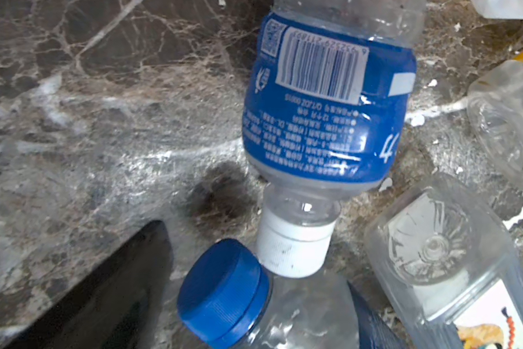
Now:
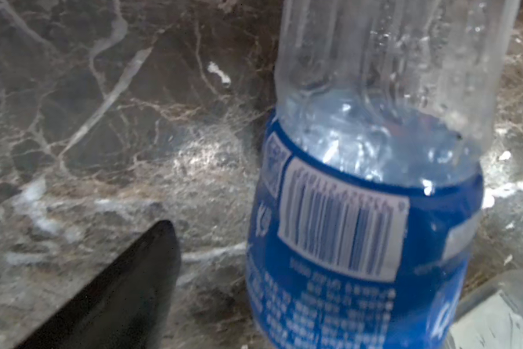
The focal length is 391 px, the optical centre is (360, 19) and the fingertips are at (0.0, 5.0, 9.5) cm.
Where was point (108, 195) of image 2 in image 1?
[114, 94]
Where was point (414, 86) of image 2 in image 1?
out of view
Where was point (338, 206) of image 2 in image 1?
[322, 50]
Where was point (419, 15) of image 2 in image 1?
out of view
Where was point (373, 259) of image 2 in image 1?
[344, 87]
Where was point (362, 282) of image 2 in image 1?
[336, 104]
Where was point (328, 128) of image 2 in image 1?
[315, 3]
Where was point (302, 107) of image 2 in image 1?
out of view
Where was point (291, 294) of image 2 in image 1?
[285, 120]
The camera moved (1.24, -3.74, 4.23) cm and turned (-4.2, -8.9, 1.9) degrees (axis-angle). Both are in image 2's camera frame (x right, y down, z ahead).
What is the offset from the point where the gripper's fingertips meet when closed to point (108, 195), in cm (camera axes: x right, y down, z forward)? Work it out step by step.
Match in image 1: (114, 94)
Lens distortion: small
With the camera's turn undone = (114, 94) rotated by (4.2, 8.9, -1.9) degrees = (196, 66)
Disparity in y = 66 - 195 = -129 px
Pixels from centre = 66 - 19 = 47 px
Depth = (focal length · move down - pixels from centre · move ahead) / disparity = (391 · (-3.74) - 47 · 4.23) / (-129) = (-1462.34 - 198.81) / (-129) = -1661.15 / (-129) = 12.9 cm
Right of the camera ≈ -8.3 cm
Down from the camera ≈ 5.5 cm
From the fingertips = (right, down, depth) - fingertips = (-8.3, 5.5, 12.9) - (0.0, 5.0, 9.5) = (-8.3, 0.5, 3.4) cm
Is that point where the fingertips would close? no
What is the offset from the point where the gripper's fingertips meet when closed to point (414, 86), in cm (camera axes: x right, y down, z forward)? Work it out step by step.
Match in image 1: out of view, so can't triangulate
Depth by eye ≈ 8.3 cm
Right of the camera = (x - centre x) · depth / focal length = (414 - 360) · 8.3 / 391 = 1.1 cm
Down from the camera = (y - centre y) · depth / focal length = (86 - 19) · 8.3 / 391 = 1.4 cm
From the fingertips = (right, down, depth) - fingertips = (1.1, 1.4, 8.3) - (0.0, 5.0, 9.5) = (1.1, -3.6, -1.2) cm
Is that point where the fingertips would close? no
